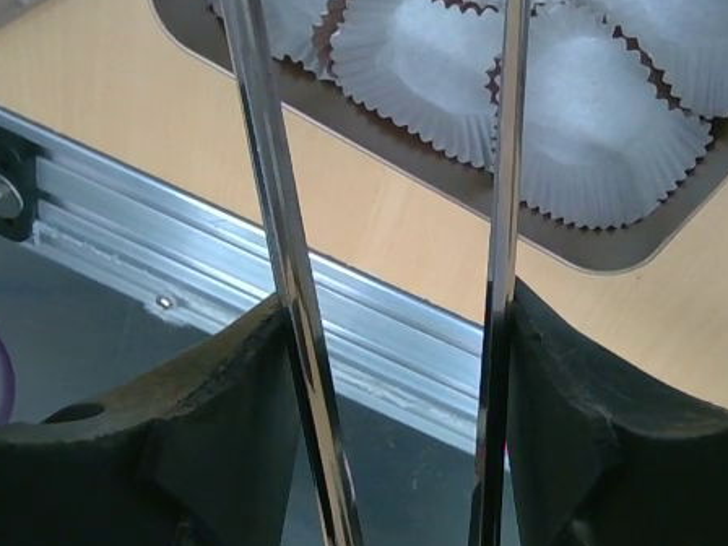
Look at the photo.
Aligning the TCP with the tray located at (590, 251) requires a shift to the right.
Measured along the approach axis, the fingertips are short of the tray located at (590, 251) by 4.8 cm.
